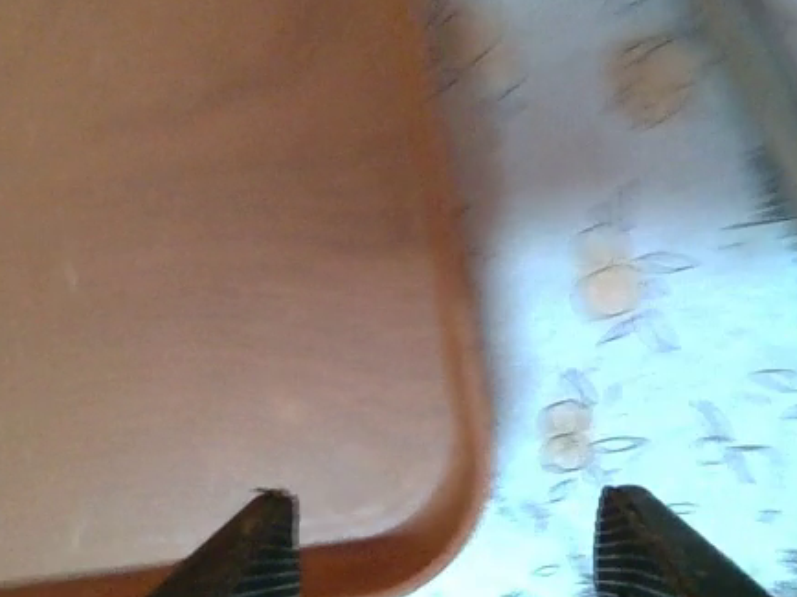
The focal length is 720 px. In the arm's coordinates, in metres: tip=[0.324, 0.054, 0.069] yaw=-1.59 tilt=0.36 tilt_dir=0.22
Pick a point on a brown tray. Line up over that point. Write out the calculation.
Brown tray: pixel (157, 283)
Spot straight below the gripper: (469, 413)
Error right in the picture ≈ -0.068 m
Error up in the picture ≈ 0.027 m
Picture right, in the arm's axes = (cos(yaw), sin(yaw)) = (cos(-1.59), sin(-1.59)) = (-0.019, -1.000)
Picture up, in the arm's axes = (-sin(yaw), cos(yaw)) = (1.000, -0.019)
Move = error right × picture right + error up × picture up = -0.068 × (-0.019, -1.000) + 0.027 × (1.000, -0.019) = (0.028, 0.067) m
Target = tip + move = (0.324, 0.054) + (0.028, 0.067) = (0.352, 0.121) m
Length of the move = √(0.028² + 0.067²) = 0.073 m
Lined up already (within 0.02 m)? 0.073 ≥ 0.02, so no
